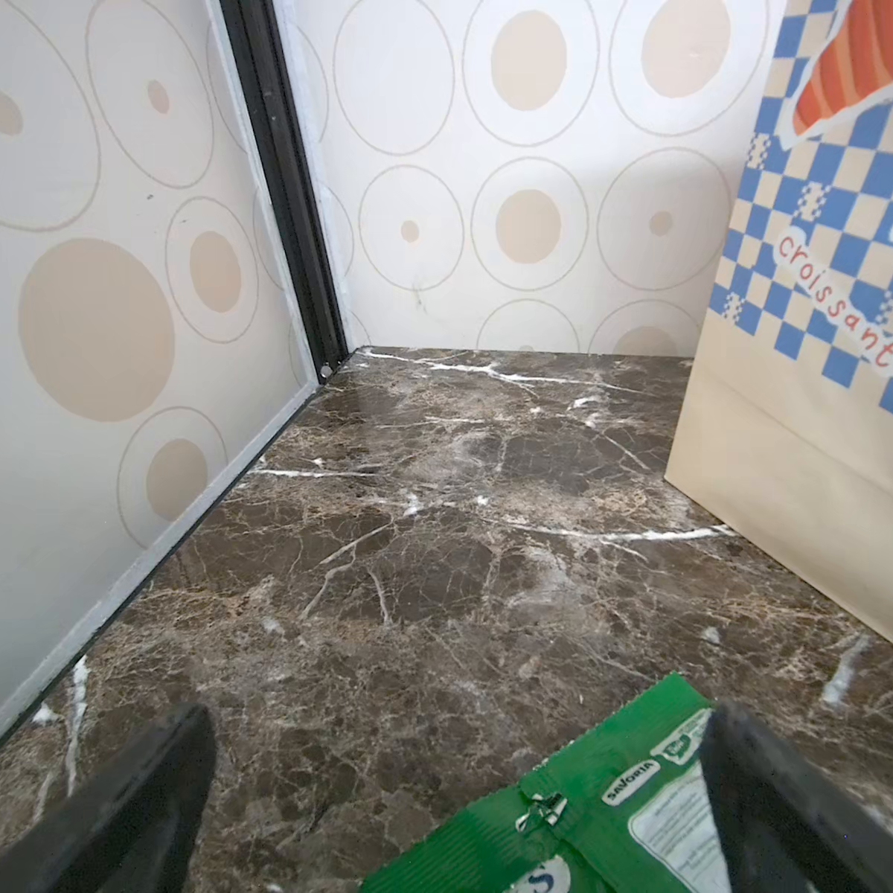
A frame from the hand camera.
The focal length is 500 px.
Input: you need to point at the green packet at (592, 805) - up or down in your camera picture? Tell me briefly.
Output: Down.
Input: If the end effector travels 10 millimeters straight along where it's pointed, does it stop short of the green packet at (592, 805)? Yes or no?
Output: yes
